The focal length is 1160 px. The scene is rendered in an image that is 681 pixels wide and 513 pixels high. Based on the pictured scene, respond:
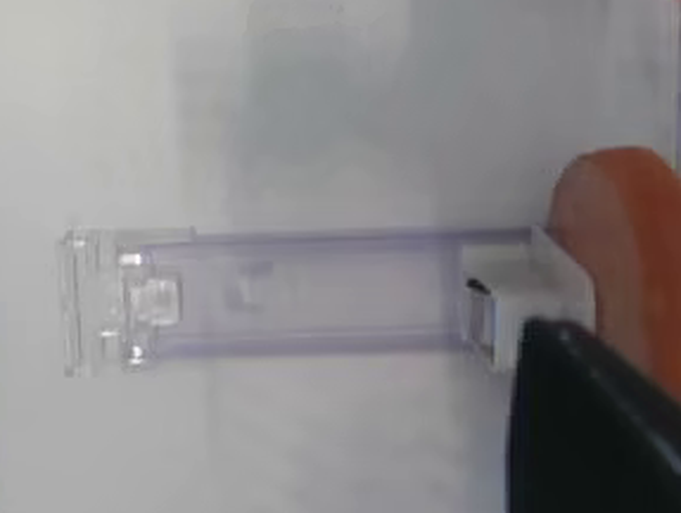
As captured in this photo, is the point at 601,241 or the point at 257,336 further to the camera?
the point at 257,336

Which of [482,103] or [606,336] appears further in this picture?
[482,103]

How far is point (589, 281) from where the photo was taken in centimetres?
26.6

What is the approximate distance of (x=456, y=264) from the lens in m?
0.321

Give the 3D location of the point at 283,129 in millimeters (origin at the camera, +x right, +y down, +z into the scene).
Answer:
(-15, -34, 308)

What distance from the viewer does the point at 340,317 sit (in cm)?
32.3

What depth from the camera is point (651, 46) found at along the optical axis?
1.013 ft

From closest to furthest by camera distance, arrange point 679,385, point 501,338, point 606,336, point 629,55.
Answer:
1. point 679,385
2. point 606,336
3. point 501,338
4. point 629,55

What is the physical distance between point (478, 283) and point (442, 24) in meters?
0.067

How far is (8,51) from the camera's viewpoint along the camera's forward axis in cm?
29.6

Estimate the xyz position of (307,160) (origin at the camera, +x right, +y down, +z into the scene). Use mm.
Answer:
(-9, -25, 311)

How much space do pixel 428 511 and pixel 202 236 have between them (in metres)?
0.101

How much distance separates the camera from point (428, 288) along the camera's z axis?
0.323m

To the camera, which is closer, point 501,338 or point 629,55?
point 501,338

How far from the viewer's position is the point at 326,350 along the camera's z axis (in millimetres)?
326

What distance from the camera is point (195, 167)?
309 mm

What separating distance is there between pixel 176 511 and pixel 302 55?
13.3 cm

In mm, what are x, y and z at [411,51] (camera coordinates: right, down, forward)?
(19, -54, 304)

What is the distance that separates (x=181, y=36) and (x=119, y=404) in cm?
10.4

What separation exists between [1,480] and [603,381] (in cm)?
25.8

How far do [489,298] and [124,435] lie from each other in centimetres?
11.2

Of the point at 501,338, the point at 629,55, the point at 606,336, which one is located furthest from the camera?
the point at 629,55

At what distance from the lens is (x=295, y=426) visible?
1.088 feet
